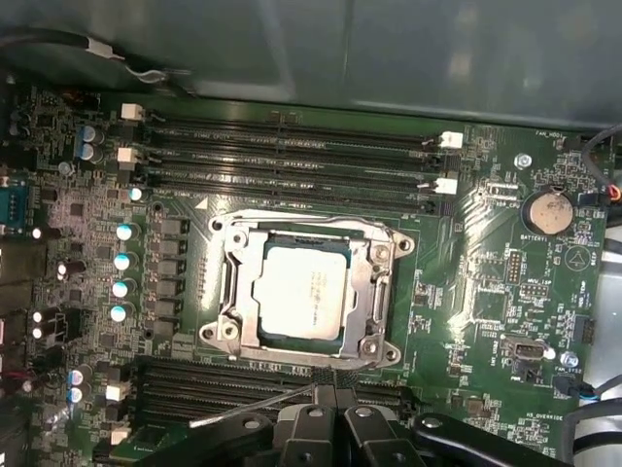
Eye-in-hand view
**How far off is the cpu at (x=302, y=290) from whoever took this picture in millimetres? No need to be exact.**
190

**What's the range from the camera to the green motherboard at (x=486, y=293) in millimetres? No need to be exact.**
193

**The surface at (x=398, y=89) or the surface at (x=383, y=65), farther from camera?**
surface at (x=398, y=89)

**How far away does the surface at (x=187, y=87) sit from the point where this was shot in millimetres? No need to be exact.**
192

**From where this photo was taken, how far away is the surface at (x=122, y=243) in millimetres? No need to be exact.**
201

